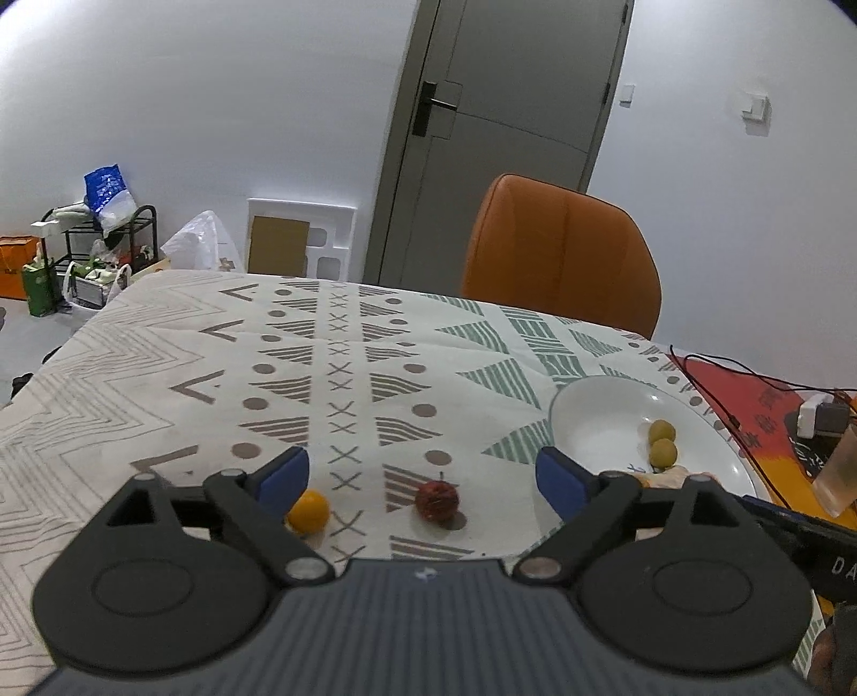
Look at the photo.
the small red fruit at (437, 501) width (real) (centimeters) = 2.5
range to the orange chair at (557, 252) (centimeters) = 75.0
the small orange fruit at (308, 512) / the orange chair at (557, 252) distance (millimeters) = 711
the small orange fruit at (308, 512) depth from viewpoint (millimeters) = 191
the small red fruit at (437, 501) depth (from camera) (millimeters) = 217
